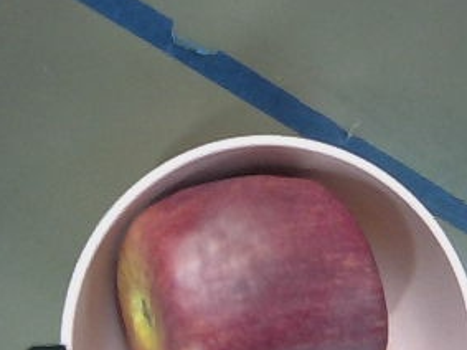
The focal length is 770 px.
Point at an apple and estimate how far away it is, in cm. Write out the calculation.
Location: (251, 297)
Endpoints: (128, 336), (377, 270)
Span in pixels = √((377 − 128)² + (336 − 270)²) = 258 px
True span ≈ 7.3 cm
Distance from the camera = focal length × true span ÷ span in pixels = 770 × 7.3 ÷ 258 = 21.8 cm
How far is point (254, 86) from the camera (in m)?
0.25
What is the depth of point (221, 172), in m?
0.23
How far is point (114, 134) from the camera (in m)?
0.25
